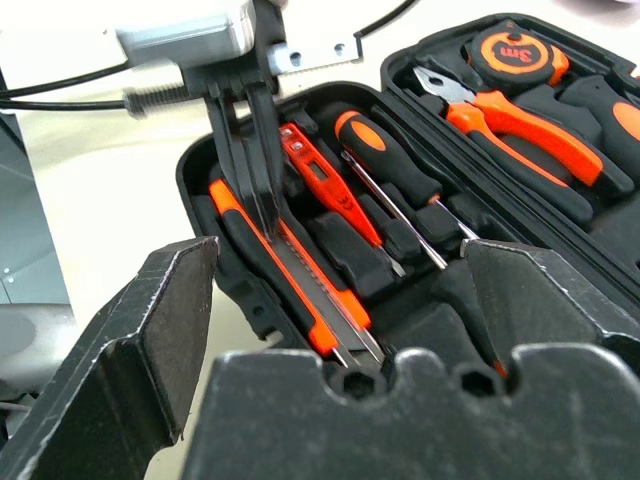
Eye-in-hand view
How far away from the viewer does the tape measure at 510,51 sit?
approx. 27.5cm
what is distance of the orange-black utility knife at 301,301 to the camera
approx. 18.8cm
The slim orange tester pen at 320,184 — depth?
approx. 22.8cm
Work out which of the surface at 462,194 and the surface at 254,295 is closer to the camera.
the surface at 254,295
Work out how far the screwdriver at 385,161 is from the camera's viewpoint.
approx. 23.0cm
